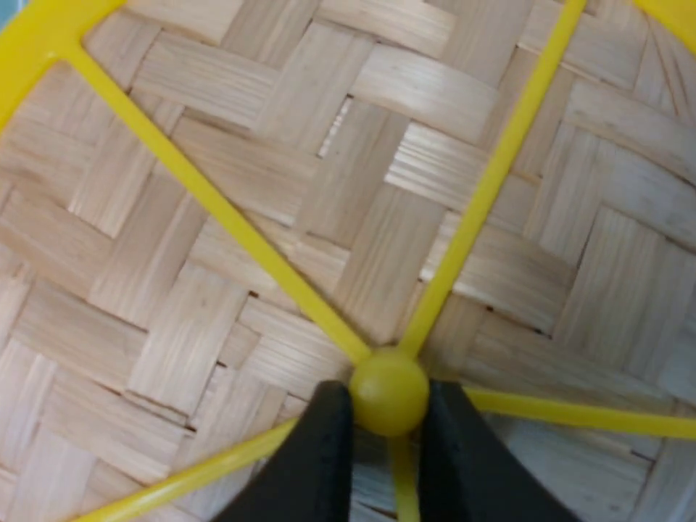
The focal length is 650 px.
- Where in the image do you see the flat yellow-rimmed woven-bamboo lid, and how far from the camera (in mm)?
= (197, 218), 133 mm
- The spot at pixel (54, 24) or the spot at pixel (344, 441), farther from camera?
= spot at pixel (54, 24)
